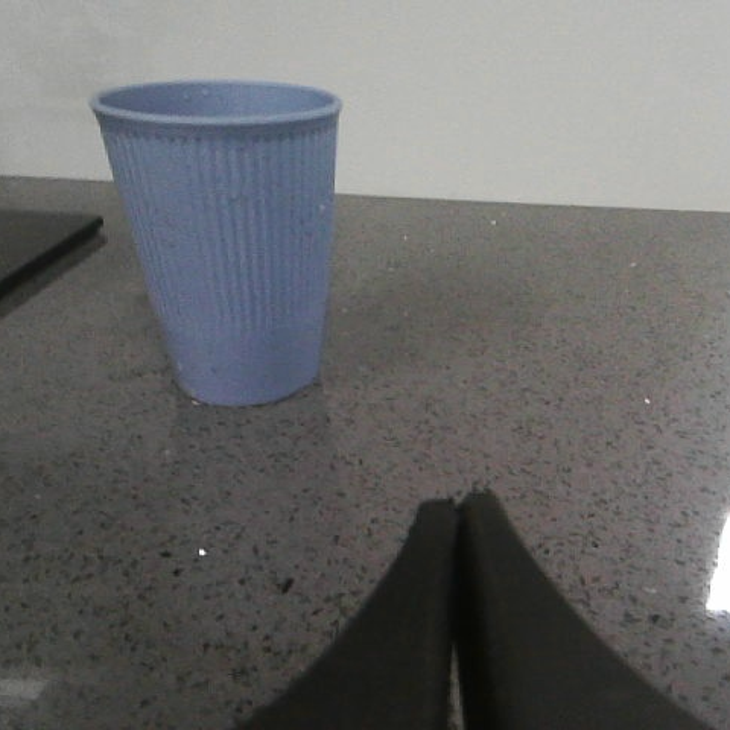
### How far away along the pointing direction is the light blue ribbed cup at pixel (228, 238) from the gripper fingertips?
6 in

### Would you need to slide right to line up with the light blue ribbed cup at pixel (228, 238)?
no

